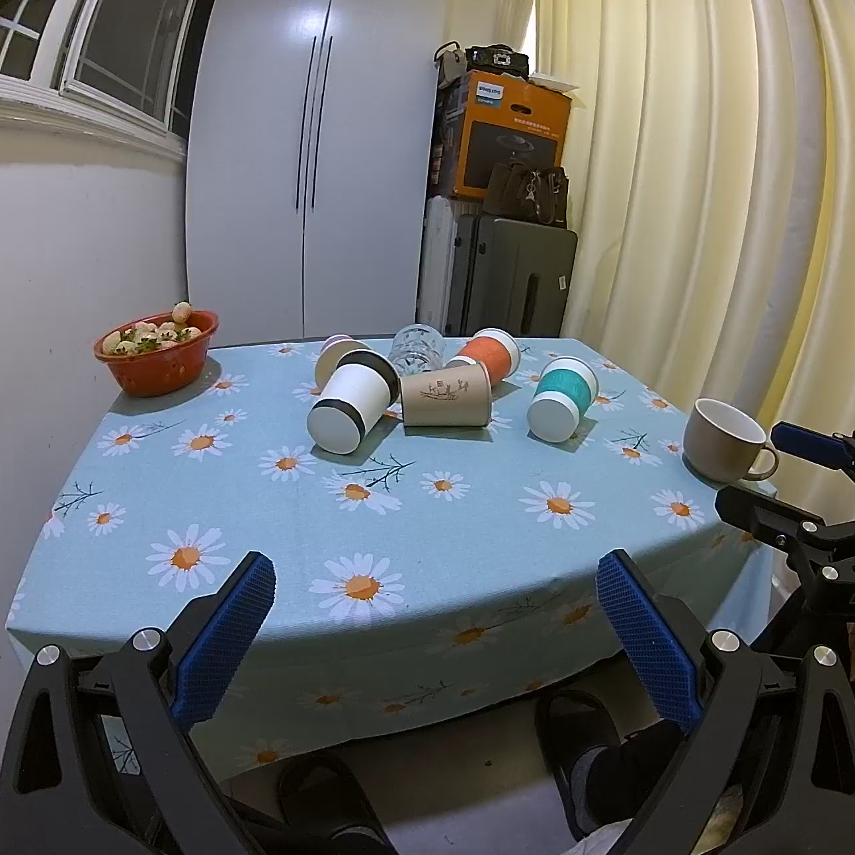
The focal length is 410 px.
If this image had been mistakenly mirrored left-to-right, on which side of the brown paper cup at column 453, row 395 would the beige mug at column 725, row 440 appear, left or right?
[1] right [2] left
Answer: 2
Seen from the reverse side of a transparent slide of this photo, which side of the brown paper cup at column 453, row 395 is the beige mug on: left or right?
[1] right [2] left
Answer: 2
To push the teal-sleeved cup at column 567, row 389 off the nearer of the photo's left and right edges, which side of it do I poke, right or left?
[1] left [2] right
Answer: 1
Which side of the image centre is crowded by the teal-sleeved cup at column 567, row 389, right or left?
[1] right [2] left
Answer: 1
